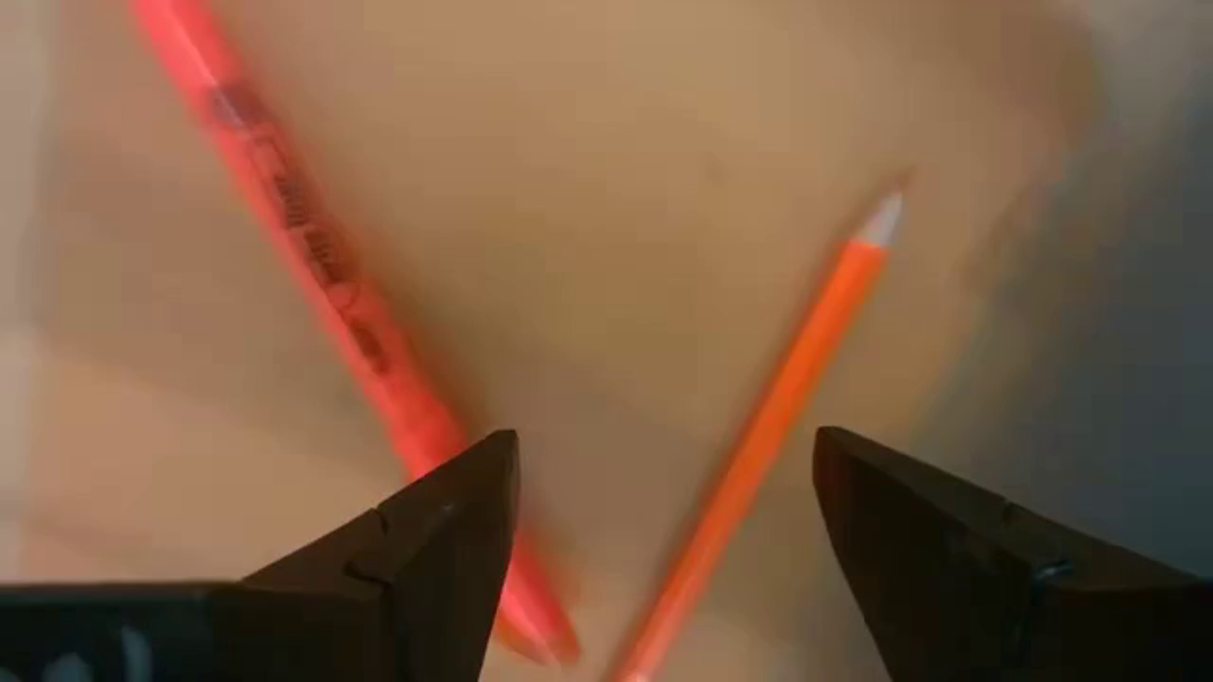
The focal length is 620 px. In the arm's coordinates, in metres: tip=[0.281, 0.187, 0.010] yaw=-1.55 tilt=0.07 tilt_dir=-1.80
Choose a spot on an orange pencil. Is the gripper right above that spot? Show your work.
Orange pencil: pixel (781, 410)
Where the gripper would land: (652, 404)
Offset right in the image ≈ 0.027 m
Offset up in the image ≈ -0.003 m
Image right, in the arm's axes = (cos(yaw), sin(yaw)) = (cos(-1.55), sin(-1.55)) = (0.021, -1.000)
Image up, in the arm's axes = (-sin(yaw), cos(yaw)) = (1.000, 0.021)
Move = offset right × image right + offset up × image up = 0.027 × (0.021, -1.000) + (-0.003) × (1.000, 0.021) = (-0.002, -0.027) m
Goal = tip + move = (0.281, 0.187) + (-0.002, -0.027) = (0.279, 0.160) m
Length of the move = √((-0.002)² + (-0.027)²) = 0.027 m
Lined up (within 0.02 m)? 0.027 ≥ 0.02, so no
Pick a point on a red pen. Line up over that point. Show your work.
Red pen: pixel (302, 239)
Where the gripper would land: (652, 404)
Offset right in the image ≈ -0.062 m
Offset up in the image ≈ 0.035 m
Image right, in the arm's axes = (cos(yaw), sin(yaw)) = (cos(-1.55), sin(-1.55)) = (0.021, -1.000)
Image up, in the arm's axes = (-sin(yaw), cos(yaw)) = (1.000, 0.021)
Move = offset right × image right + offset up × image up = -0.062 × (0.021, -1.000) + 0.035 × (1.000, 0.021) = (0.034, 0.063) m
Goal = tip + move = (0.281, 0.187) + (0.034, 0.063) = (0.315, 0.250) m
Length of the move = √(0.034² + 0.063²) = 0.072 m
Lined up to begin with (within 0.02 m)? 0.072 ≥ 0.02, so no
